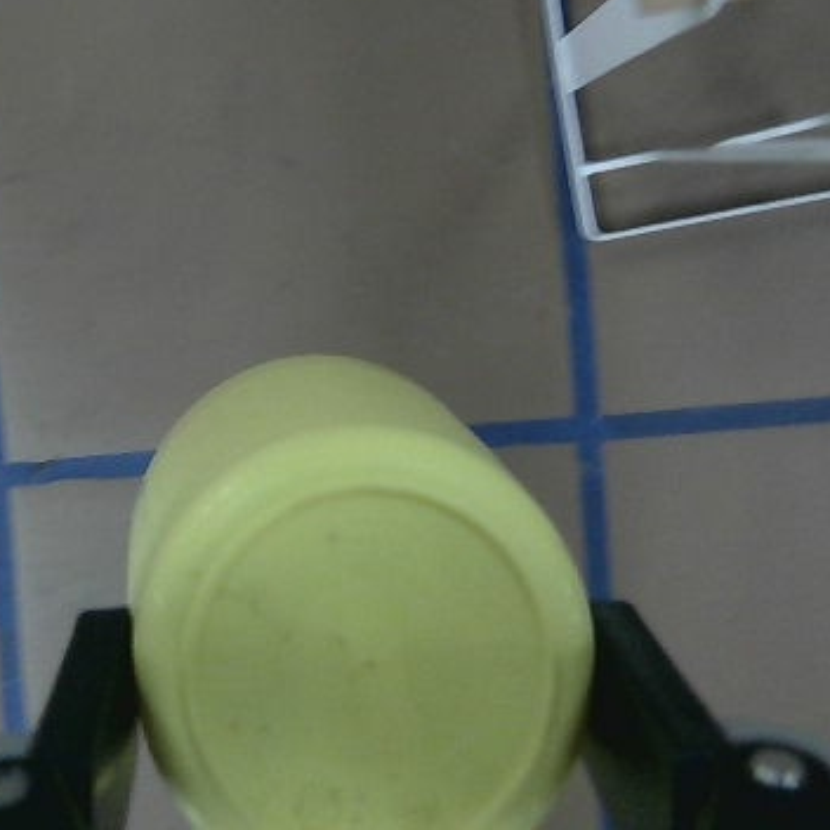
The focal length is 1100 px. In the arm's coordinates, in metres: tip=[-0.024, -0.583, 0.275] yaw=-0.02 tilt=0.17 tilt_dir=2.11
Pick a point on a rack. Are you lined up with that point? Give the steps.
Rack: pixel (692, 8)
Going straight down, the gripper lands at: (351, 658)
Gap right in the picture ≈ 0.079 m
Gap up in the picture ≈ 0.118 m
Picture right, in the arm's axes = (cos(yaw), sin(yaw)) = (cos(-0.02), sin(-0.02)) = (1.000, -0.020)
Picture up, in the arm's axes = (-sin(yaw), cos(yaw)) = (0.020, 1.000)
Move = gap right × picture right + gap up × picture up = 0.079 × (1.000, -0.020) + 0.118 × (0.020, 1.000) = (0.081, 0.116) m
New position = tip + move = (-0.024, -0.583) + (0.081, 0.116) = (0.057, -0.467) m
Distance to move = √(0.081² + 0.116²) = 0.141 m
Lined up (within 0.02 m)? 0.141 ≥ 0.02, so no
